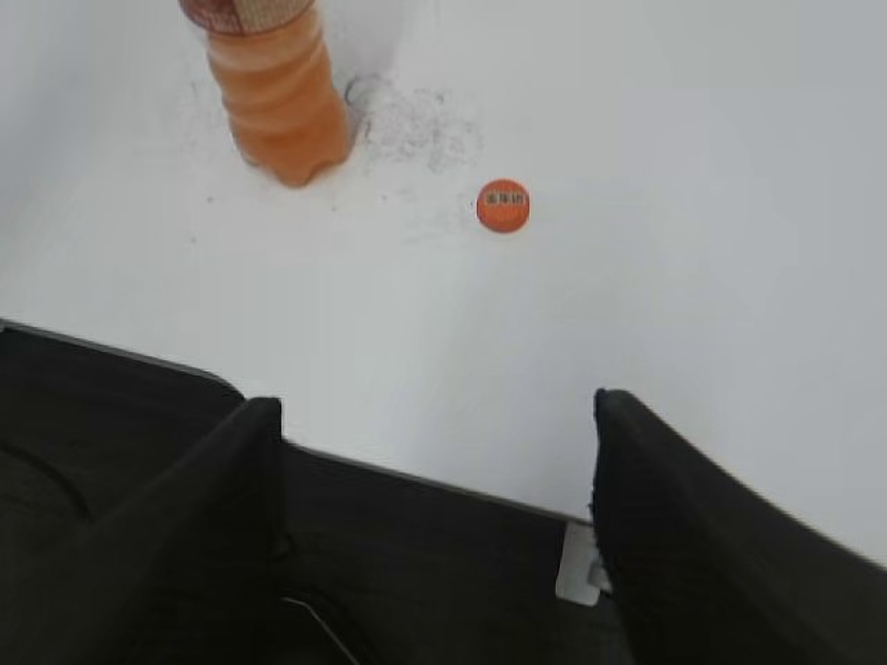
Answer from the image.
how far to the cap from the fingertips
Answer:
10.1 in
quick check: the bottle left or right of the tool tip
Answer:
Left
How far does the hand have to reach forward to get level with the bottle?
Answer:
9.3 in
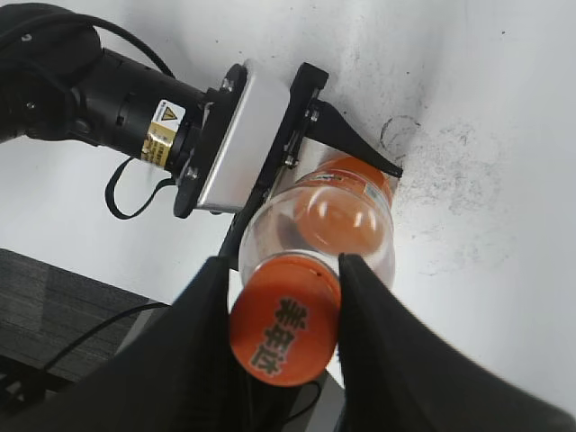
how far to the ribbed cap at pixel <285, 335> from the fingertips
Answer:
0.7 in
